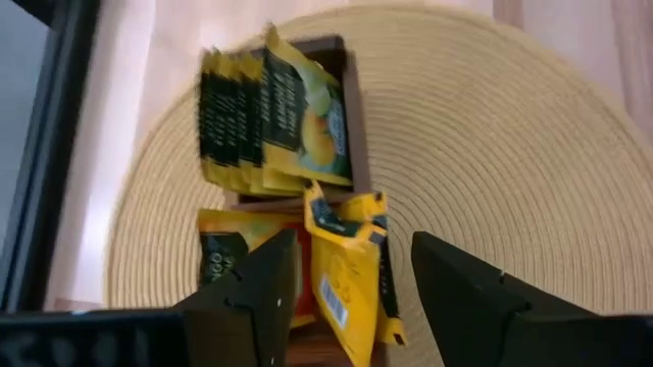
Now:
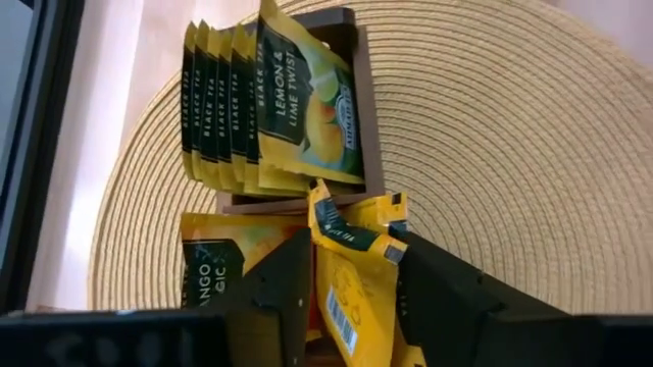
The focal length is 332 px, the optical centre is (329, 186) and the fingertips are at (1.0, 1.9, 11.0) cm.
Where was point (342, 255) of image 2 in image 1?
[335, 243]
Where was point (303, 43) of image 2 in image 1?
[300, 66]
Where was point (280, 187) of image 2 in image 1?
[280, 187]
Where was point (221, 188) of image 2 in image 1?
[231, 188]
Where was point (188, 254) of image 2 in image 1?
[204, 244]
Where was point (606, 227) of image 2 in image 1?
[564, 222]
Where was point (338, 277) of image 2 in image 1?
[331, 264]
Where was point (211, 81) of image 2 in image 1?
[223, 98]
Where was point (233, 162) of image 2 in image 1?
[241, 166]
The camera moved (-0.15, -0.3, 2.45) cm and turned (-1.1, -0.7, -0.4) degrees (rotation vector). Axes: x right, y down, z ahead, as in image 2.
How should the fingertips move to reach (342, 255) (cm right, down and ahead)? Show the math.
Match in image 1: (335, 243)
Lens distortion: small
With the camera's turn undone = (335, 243) rotated by (1.1, 0.7, 0.4) degrees = (339, 237)
Parallax in y = 237 - 255 = -18 px
Pixels from centre = 237 - 186 = 51 px
Depth = (focal length * move down - pixels from centre * move ahead) / parallax = (332 * (-0.3) - 51 * 2.45) / (-18) = (-99.6 - 124.95) / (-18) = -224.55 / (-18) = 12.5 cm
Right of the camera = (x - centre x) * depth / focal length = (342 - 329) * 12.5 / 332 = 0.5 cm
Down from the camera = (y - centre y) * depth / focal length = (255 - 186) * 12.5 / 332 = 2.6 cm
From the fingertips = (right, down, depth) - fingertips = (0.5, 2.6, 12.5) - (1.0, 1.9, 11.0) = (-0.5, 0.7, 1.5) cm
Would the fingertips close on that exact spot? maybe
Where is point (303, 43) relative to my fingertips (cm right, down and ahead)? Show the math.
Match in image 1: (300, 66)
Lens distortion: small
With the camera's turn undone = (300, 66) rotated by (1.1, 0.7, 0.4) degrees = (305, 59)
Parallax in y = 59 - 43 = 16 px
Pixels from centre = 59 - 186 = -127 px
Depth = (focal length * move down - pixels from centre * move ahead) / parallax = (332 * (-0.3) - (-127) * 2.45) / 16 = (-99.6 - (-311.15)) / 16 = 211.55 / 16 = 13.2 cm
Right of the camera = (x - centre x) * depth / focal length = (303 - 329) * 13.2 / 332 = -1.0 cm
Down from the camera = (y - centre y) * depth / focal length = (43 - 186) * 13.2 / 332 = -5.7 cm
From the fingertips = (right, down, depth) - fingertips = (-1.0, -5.7, 13.2) - (1.0, 1.9, 11.0) = (-2.0, -7.6, 2.2) cm
Would the fingertips close on that exact spot? no
